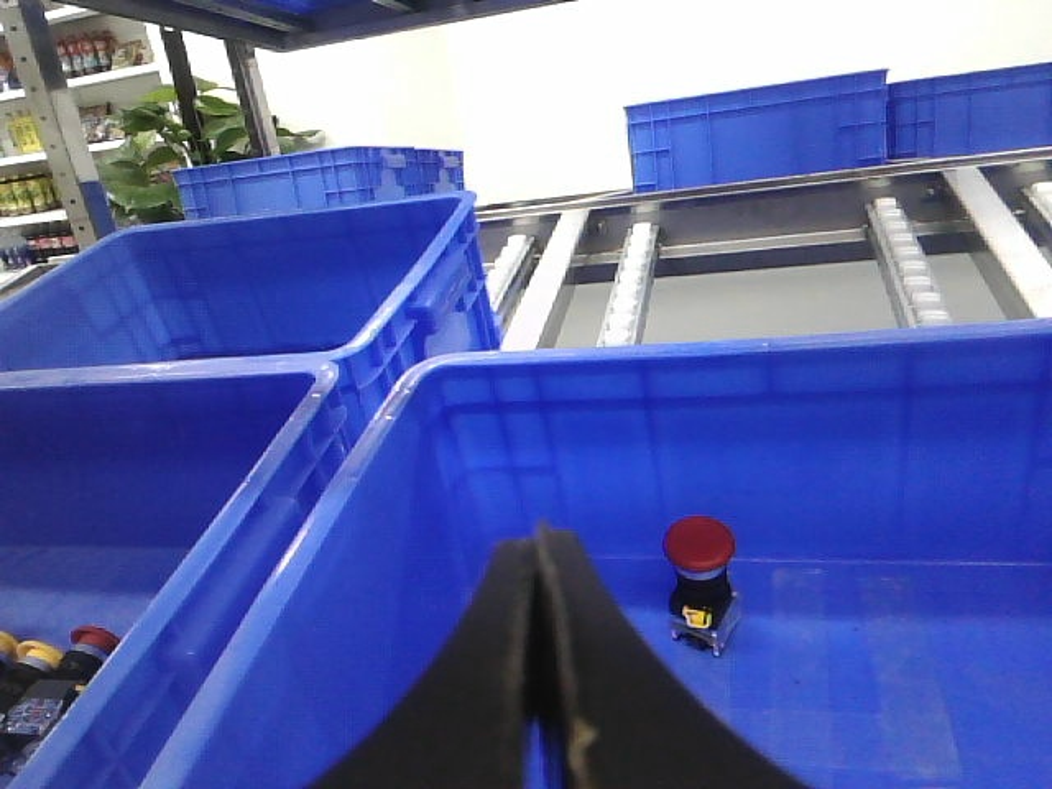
**For this photo, is the red button at column 699, row 541 or the blue box at column 980, row 110 closer to the camera? Reply in plain English.**
Of the blue box at column 980, row 110 and the red button at column 699, row 541, the one nearer the lens is the red button.

**i wonder if the red button at column 699, row 541 is wider than 0.051 ft**
yes

